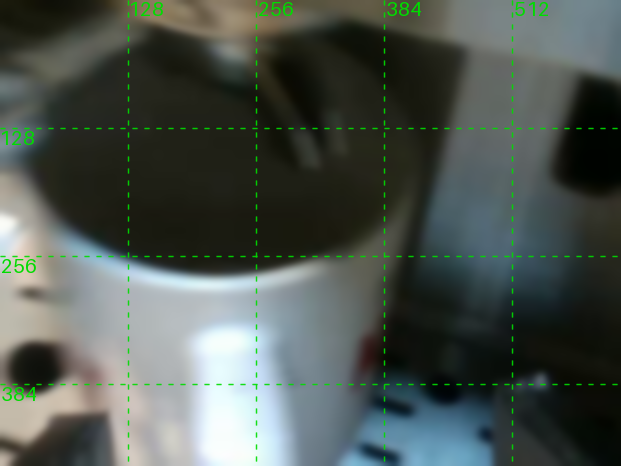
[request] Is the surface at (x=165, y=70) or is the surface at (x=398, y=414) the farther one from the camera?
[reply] the surface at (x=398, y=414)
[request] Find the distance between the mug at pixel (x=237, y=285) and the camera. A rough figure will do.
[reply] 15 cm
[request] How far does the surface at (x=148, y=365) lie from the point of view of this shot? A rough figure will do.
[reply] 17 cm
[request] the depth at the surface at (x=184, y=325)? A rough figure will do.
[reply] 15 cm
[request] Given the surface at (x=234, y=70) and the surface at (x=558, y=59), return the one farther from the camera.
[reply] the surface at (x=234, y=70)
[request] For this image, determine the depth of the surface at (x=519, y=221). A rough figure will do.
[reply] 23 cm
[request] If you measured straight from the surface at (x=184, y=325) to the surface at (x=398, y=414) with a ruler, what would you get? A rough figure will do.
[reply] 11 cm
